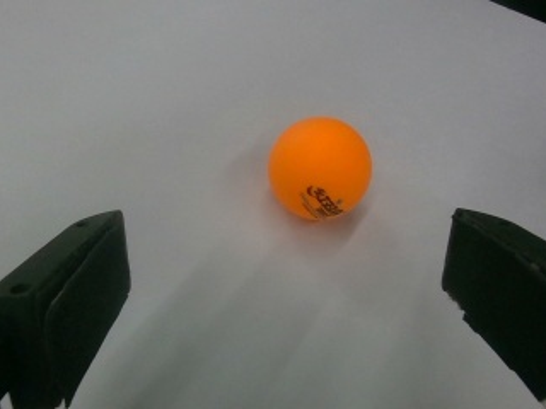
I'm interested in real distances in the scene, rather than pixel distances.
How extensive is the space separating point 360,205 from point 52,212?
0.13 metres

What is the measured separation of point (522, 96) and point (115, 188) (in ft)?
0.79

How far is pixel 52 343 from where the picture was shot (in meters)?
0.06

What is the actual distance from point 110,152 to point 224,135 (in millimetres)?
53

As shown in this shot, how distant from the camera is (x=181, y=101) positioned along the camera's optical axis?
186 mm

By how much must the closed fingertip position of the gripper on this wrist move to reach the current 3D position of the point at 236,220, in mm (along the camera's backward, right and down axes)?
(-38, -17, -1)

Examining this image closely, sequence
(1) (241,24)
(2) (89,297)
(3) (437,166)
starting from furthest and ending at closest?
1. (1) (241,24)
2. (3) (437,166)
3. (2) (89,297)

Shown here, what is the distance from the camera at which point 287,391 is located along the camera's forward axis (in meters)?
0.12

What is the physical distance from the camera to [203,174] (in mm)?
162

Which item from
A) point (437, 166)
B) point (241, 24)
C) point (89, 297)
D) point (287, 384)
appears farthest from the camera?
point (241, 24)

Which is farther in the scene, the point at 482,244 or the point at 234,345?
the point at 234,345

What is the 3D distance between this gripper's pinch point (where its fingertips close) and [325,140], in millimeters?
39

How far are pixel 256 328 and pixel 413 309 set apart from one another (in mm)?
61

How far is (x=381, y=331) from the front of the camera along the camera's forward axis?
0.14 m

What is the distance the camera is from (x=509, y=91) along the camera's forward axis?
0.776ft

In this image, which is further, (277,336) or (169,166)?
(169,166)

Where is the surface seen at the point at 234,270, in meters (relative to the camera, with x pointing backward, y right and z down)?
(-0.139, -0.015, 0.025)

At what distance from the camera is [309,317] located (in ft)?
0.44

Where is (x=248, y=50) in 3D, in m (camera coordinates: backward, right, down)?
(-0.220, -0.015, -0.092)

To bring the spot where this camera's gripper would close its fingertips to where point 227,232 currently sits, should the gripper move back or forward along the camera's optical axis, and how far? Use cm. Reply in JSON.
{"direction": "forward", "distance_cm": 3.4}

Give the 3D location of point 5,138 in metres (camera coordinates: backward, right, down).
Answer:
(-0.155, -0.118, -0.029)

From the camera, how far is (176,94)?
0.19 metres

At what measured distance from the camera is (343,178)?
13.2 centimetres

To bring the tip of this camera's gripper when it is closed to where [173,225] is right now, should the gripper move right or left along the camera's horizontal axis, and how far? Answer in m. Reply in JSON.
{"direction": "left", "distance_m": 0.042}

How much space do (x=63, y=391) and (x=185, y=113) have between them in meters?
0.14

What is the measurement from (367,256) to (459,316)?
0.04 metres

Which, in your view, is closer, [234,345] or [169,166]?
[234,345]
